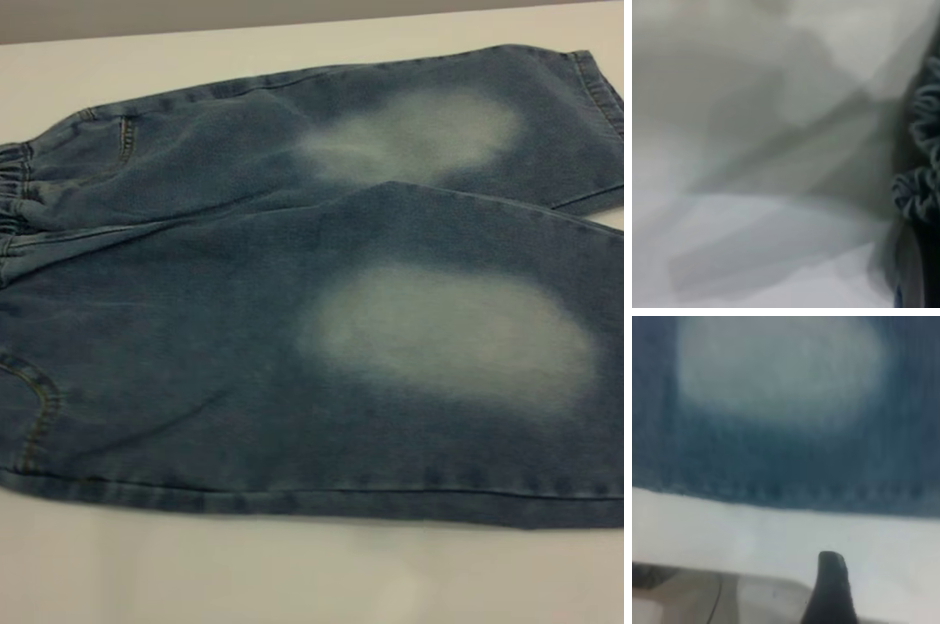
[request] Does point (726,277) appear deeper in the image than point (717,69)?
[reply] yes
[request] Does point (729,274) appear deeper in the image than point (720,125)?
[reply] yes
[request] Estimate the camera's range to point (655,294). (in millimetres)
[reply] 108
